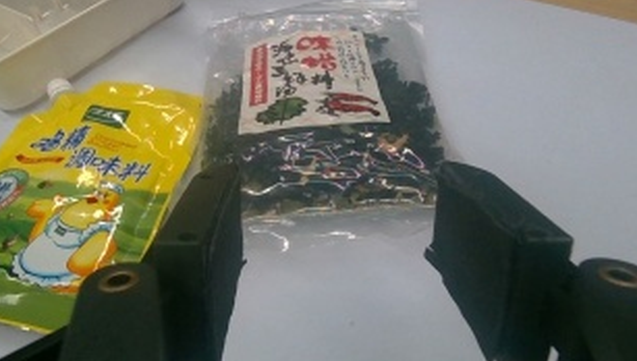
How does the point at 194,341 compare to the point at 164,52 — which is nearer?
the point at 194,341

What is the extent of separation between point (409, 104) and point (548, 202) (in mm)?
107

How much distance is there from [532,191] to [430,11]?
8.59 inches

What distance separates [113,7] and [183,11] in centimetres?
8.3

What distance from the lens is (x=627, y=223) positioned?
269 millimetres

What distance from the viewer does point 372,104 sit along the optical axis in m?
0.311

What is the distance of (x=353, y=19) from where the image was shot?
390 mm

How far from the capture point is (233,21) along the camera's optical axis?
0.396 metres

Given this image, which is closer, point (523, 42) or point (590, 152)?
point (590, 152)

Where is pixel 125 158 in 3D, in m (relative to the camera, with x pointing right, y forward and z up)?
(-0.135, 0.310, 0.015)

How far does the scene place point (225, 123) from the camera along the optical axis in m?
0.307

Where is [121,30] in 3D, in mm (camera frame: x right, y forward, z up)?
(-184, 408, 141)

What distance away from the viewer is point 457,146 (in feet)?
1.036

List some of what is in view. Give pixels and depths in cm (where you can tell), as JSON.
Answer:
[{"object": "white open box", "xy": [17, 9]}, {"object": "yellow spouted pouch", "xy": [57, 196], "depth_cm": 28.0}]

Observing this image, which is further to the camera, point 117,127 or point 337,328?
point 117,127

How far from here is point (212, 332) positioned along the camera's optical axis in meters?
0.073

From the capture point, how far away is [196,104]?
0.355 metres

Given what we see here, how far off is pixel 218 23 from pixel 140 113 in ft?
0.445
